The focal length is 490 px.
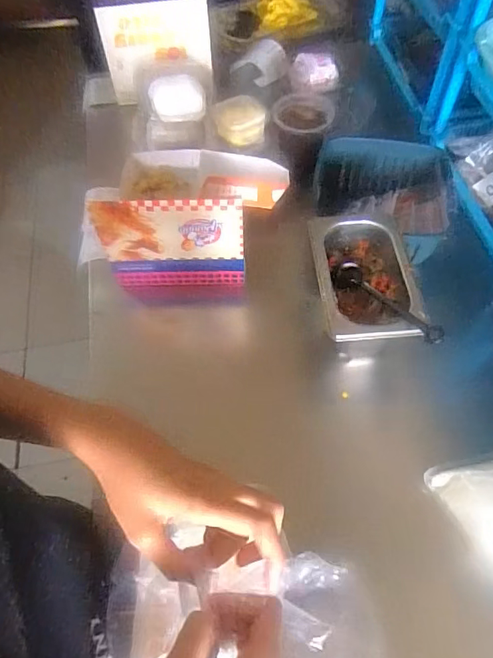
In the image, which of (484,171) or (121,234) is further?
(484,171)

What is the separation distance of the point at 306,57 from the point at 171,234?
518 millimetres

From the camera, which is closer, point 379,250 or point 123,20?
point 379,250

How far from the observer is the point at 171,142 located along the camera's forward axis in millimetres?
785

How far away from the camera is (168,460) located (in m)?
0.30

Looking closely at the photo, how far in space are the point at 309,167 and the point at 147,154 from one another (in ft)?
0.85

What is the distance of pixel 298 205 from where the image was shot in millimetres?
803

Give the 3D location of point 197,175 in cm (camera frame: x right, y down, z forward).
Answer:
(-8.0, -24.8, 79.1)

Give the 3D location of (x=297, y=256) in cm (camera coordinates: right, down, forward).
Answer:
(8.1, -11.6, 78.6)

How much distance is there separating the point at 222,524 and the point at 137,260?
443mm

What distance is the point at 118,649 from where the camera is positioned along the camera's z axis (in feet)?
1.16

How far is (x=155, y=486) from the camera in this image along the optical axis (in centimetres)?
28.8

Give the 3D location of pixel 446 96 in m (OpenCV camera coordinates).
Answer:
(0.306, -0.356, 0.752)

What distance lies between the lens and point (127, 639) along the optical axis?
359 millimetres

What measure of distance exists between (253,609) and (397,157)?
2.156 feet

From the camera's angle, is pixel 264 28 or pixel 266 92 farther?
pixel 264 28

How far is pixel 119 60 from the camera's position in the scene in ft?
2.85

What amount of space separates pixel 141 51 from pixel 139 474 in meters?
0.81

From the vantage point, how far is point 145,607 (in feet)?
1.24

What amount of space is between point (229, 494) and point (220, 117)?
0.62m

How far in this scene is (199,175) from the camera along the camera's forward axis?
0.79 meters

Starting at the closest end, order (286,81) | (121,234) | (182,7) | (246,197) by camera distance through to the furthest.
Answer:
1. (121,234)
2. (246,197)
3. (182,7)
4. (286,81)

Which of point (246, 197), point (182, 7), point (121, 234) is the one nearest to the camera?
point (121, 234)
